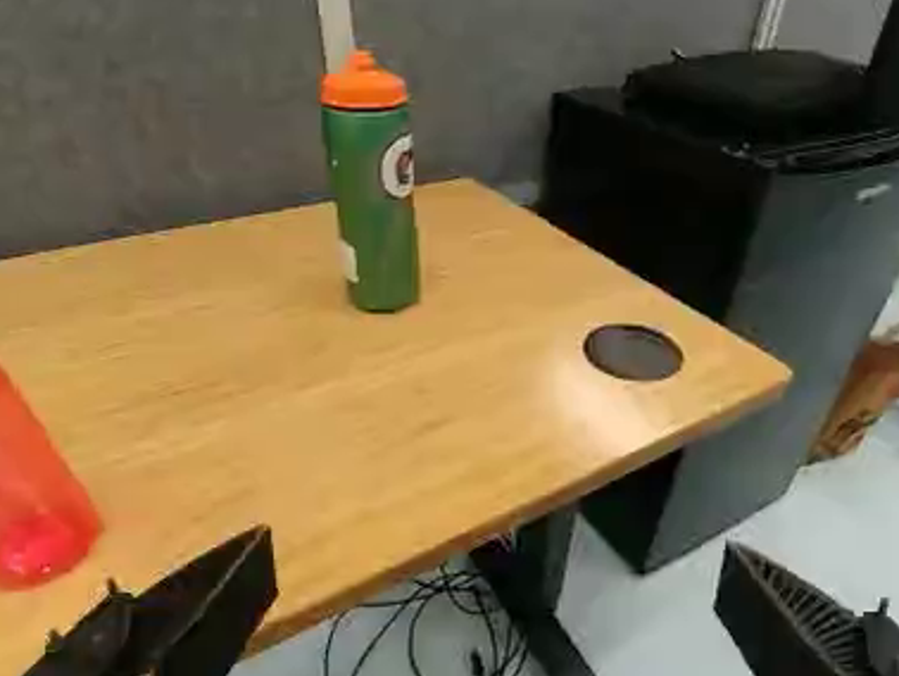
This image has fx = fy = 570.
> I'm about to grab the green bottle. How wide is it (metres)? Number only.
0.071
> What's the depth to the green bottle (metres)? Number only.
0.455
